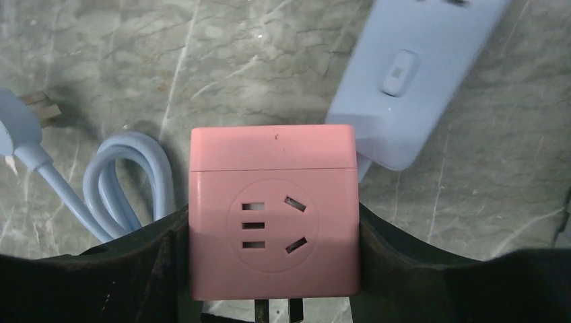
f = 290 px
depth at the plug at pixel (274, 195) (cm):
9.7
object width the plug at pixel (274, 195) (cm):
5.7
